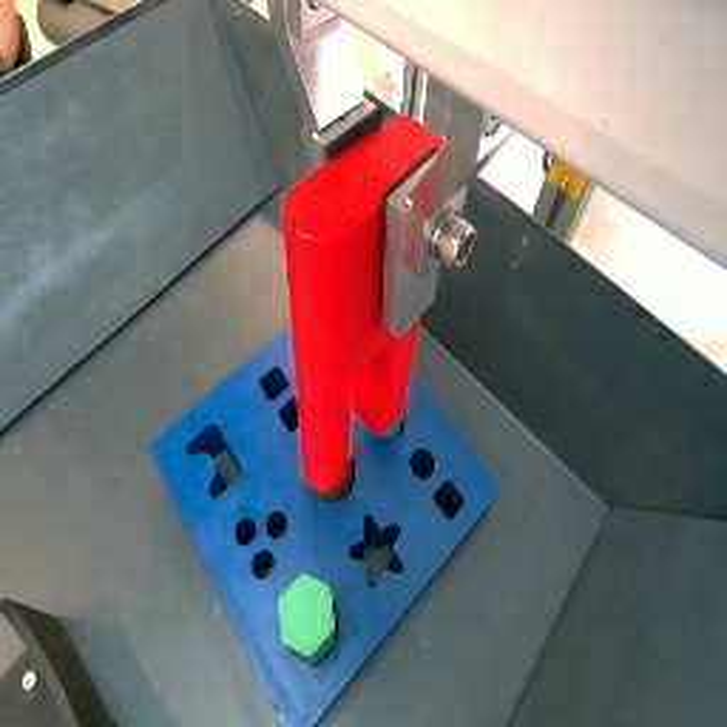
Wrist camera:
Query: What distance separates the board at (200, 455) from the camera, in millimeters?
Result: ~401 millimeters.
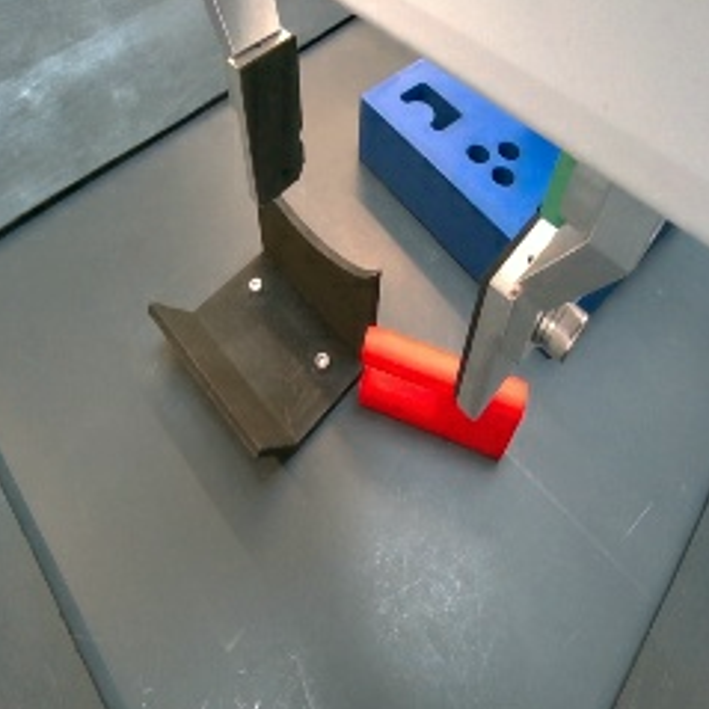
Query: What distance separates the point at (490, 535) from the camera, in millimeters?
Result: ~290 millimeters.
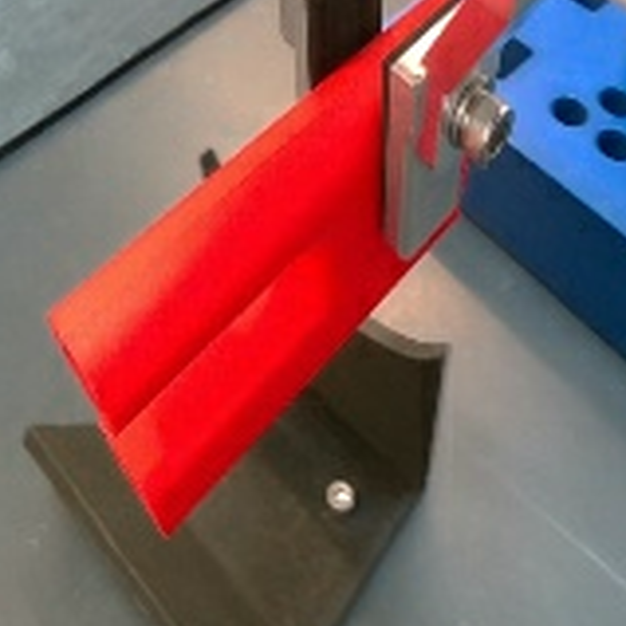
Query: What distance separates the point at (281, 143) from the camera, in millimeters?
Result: ~132 millimeters.
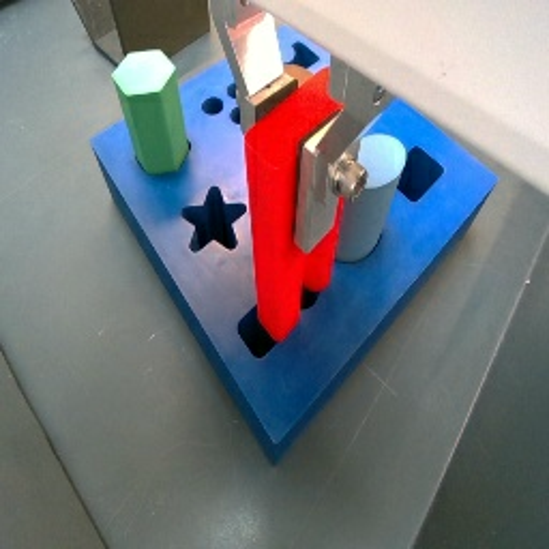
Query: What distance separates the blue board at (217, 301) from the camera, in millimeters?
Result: ~208 millimeters.
